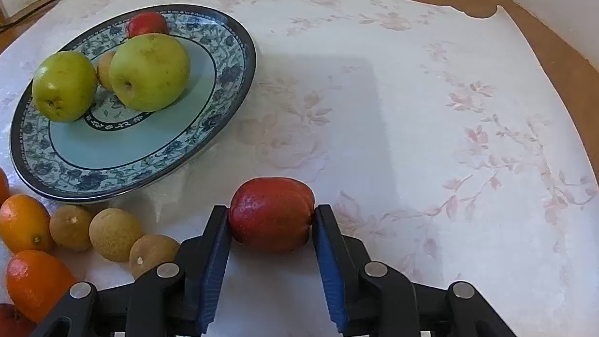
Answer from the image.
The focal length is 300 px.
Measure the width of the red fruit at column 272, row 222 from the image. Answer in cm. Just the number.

3

